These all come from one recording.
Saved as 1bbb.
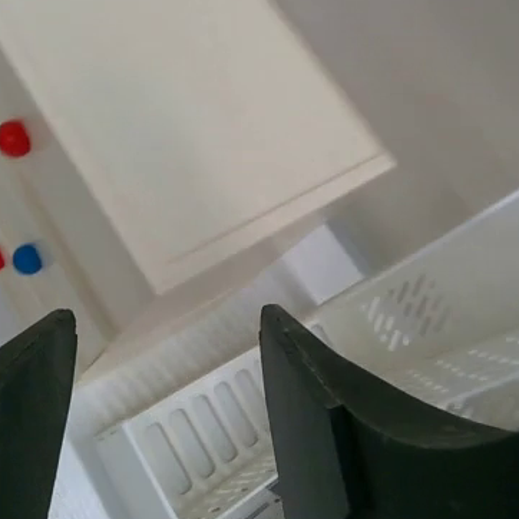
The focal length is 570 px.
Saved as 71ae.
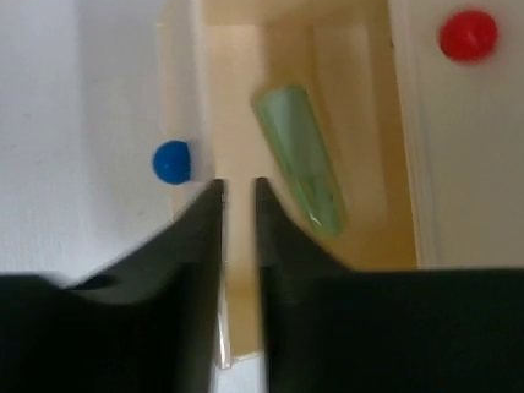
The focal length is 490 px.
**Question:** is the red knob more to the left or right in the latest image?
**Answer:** Right.

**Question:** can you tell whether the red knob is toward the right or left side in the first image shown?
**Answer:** Left.

